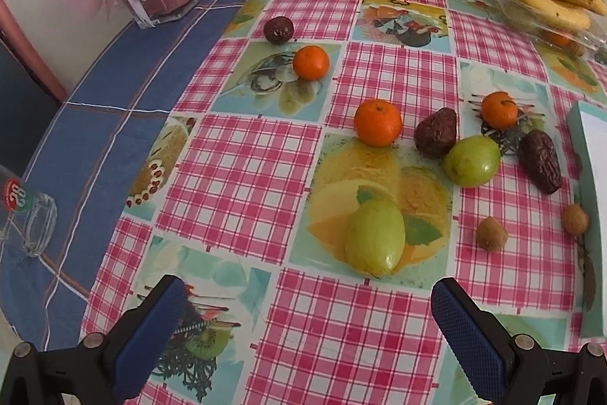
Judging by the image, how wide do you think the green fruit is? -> About 3.9 cm
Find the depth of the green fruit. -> About 17.5 cm
